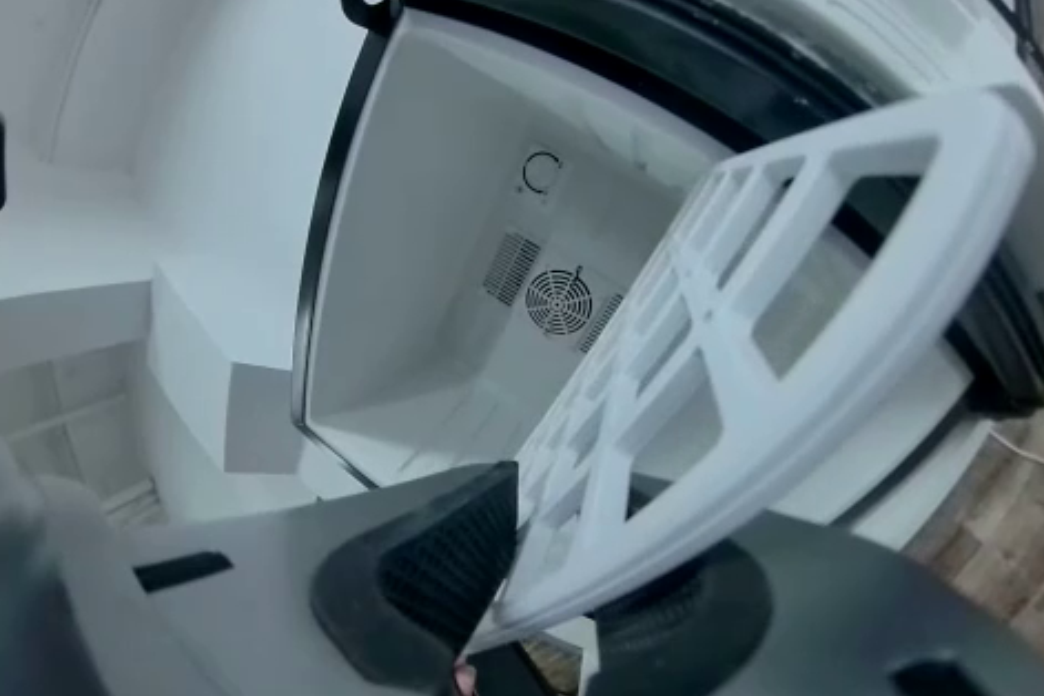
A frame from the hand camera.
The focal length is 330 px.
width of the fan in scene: 0.078 meters
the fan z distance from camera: 0.392 meters
